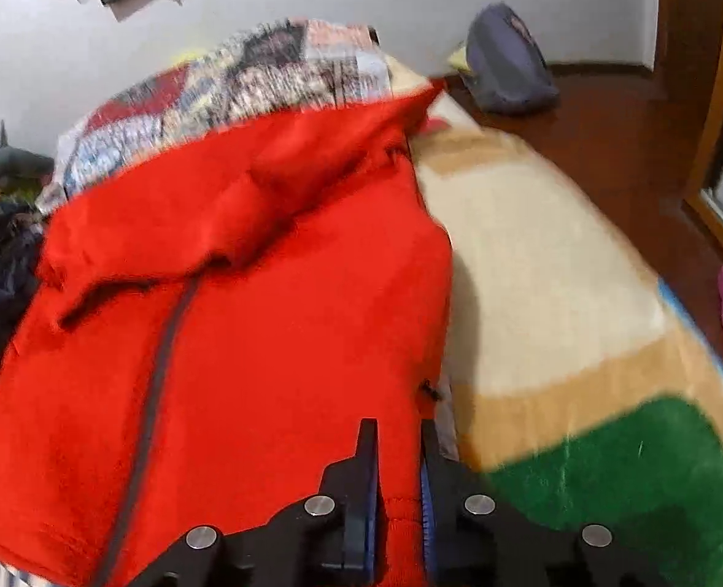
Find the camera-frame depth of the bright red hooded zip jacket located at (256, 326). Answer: Approx. 20.8 cm.
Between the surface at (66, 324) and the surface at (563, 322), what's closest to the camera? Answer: The surface at (563, 322).
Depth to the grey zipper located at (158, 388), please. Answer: Approx. 19.1 cm.
